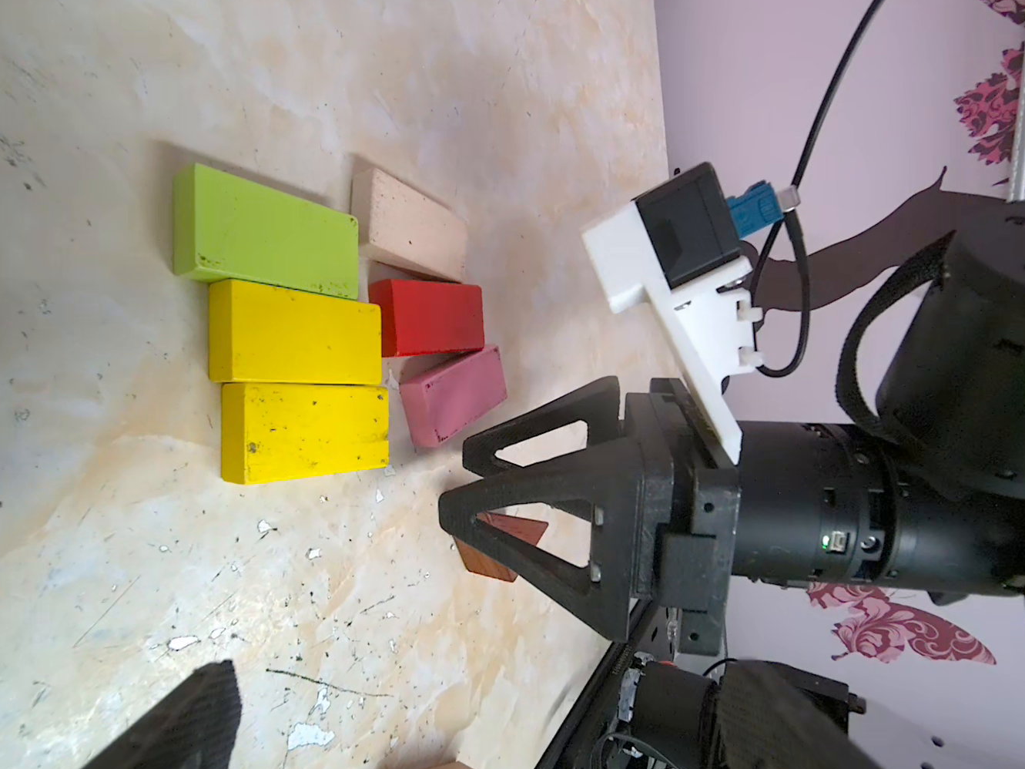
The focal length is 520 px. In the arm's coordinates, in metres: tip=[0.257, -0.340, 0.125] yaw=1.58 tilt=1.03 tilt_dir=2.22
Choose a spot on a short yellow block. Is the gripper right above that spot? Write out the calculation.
Short yellow block: pixel (296, 431)
Spot straight below the gripper: (193, 591)
Gap right in the image ≈ 0.024 m
Gap up in the image ≈ 0.047 m
Image right, in the arm's axes = (cos(yaw), sin(yaw)) = (cos(1.58), sin(1.58)) = (-0.009, 1.000)
Image up, in the arm's axes = (-sin(yaw), cos(yaw)) = (-1.000, -0.009)
Move = gap right × image right + gap up × image up = 0.024 × (-0.009, 1.000) + 0.047 × (-1.000, -0.009) = (-0.047, 0.024) m
New position = tip + move = (0.257, -0.340) + (-0.047, 0.024) = (0.210, -0.316) m
Distance to move = √((-0.047)² + 0.024²) = 0.053 m
Lined up (within 0.02 m)? 0.053 ≥ 0.02, so no
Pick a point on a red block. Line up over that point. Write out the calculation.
Red block: pixel (430, 313)
Spot straight below the gripper: (193, 591)
Gap right in the image ≈ 0.089 m
Gap up in the image ≈ 0.096 m
Image right, in the arm's axes = (cos(yaw), sin(yaw)) = (cos(1.58), sin(1.58)) = (-0.009, 1.000)
Image up, in the arm's axes = (-sin(yaw), cos(yaw)) = (-1.000, -0.009)
Move = gap right × image right + gap up × image up = 0.089 × (-0.009, 1.000) + 0.096 × (-1.000, -0.009) = (-0.097, 0.088) m
New position = tip + move = (0.257, -0.340) + (-0.097, 0.088) = (0.160, -0.252) m
Distance to move = √((-0.097)² + 0.088²) = 0.131 m
Lined up before moving (within 0.02 m)? 0.131 ≥ 0.02, so no
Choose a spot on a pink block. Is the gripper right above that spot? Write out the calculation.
Pink block: pixel (455, 393)
Spot straight below the gripper: (193, 591)
Gap right in the image ≈ 0.108 m
Gap up in the image ≈ 0.064 m
Image right, in the arm's axes = (cos(yaw), sin(yaw)) = (cos(1.58), sin(1.58)) = (-0.009, 1.000)
Image up, in the arm's axes = (-sin(yaw), cos(yaw)) = (-1.000, -0.009)
Move = gap right × image right + gap up × image up = 0.108 × (-0.009, 1.000) + 0.064 × (-1.000, -0.009) = (-0.065, 0.107) m
New position = tip + move = (0.257, -0.340) + (-0.065, 0.107) = (0.192, -0.233) m
Distance to move = √((-0.065)² + 0.107²) = 0.125 m
Lined up (within 0.02 m)? 0.125 ≥ 0.02, so no
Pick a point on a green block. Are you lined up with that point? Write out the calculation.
Green block: pixel (249, 233)
Spot straight below the gripper: (193, 591)
Gap right in the image ≈ 0.005 m
Gap up in the image ≈ 0.105 m
Image right, in the arm's axes = (cos(yaw), sin(yaw)) = (cos(1.58), sin(1.58)) = (-0.009, 1.000)
Image up, in the arm's axes = (-sin(yaw), cos(yaw)) = (-1.000, -0.009)
Move = gap right × image right + gap up × image up = 0.005 × (-0.009, 1.000) + 0.105 × (-1.000, -0.009) = (-0.105, 0.004) m
New position = tip + move = (0.257, -0.340) + (-0.105, 0.004) = (0.152, -0.336) m
Distance to move = √((-0.105)² + 0.004²) = 0.105 m
Lined up (within 0.02 m)? 0.105 ≥ 0.02, so no
